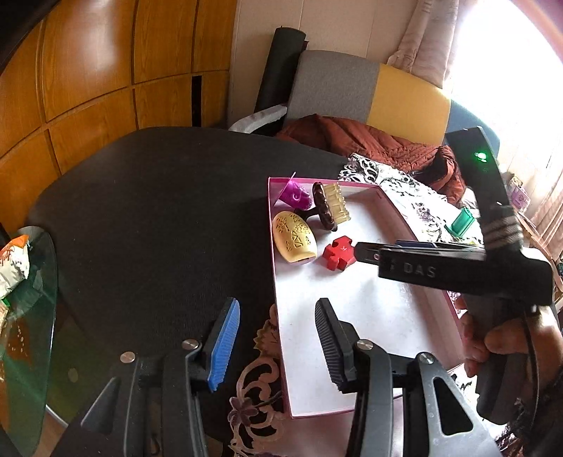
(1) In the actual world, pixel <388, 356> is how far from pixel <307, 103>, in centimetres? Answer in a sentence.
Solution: Measured point to point, pixel <388, 356> and pixel <307, 103> are 105.3 centimetres apart.
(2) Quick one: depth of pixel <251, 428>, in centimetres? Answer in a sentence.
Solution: From where the picture was taken, pixel <251, 428> is about 12.2 centimetres away.
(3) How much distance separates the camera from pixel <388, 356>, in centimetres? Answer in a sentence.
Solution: Looking through the camera, pixel <388, 356> is about 6.6 centimetres away.
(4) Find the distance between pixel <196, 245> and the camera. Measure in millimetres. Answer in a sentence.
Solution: The camera sees pixel <196, 245> at a depth of 243 millimetres.
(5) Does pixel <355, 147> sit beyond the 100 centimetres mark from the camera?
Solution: no
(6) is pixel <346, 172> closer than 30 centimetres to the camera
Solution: no
